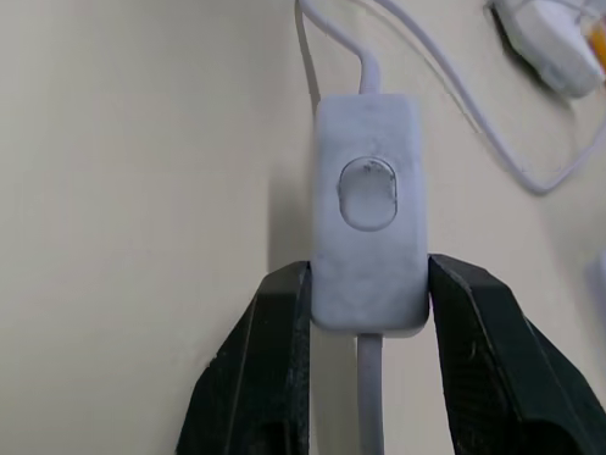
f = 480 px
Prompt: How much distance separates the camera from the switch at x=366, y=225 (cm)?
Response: ~10 centimeters

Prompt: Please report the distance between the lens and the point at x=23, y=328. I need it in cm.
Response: ~9 centimeters

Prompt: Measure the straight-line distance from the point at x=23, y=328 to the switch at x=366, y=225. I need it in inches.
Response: ~3 inches

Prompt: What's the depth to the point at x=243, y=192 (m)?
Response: ~0.14 meters

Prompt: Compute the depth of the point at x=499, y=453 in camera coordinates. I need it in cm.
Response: ~6 centimeters

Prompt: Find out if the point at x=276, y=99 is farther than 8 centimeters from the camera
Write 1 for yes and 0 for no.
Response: 1

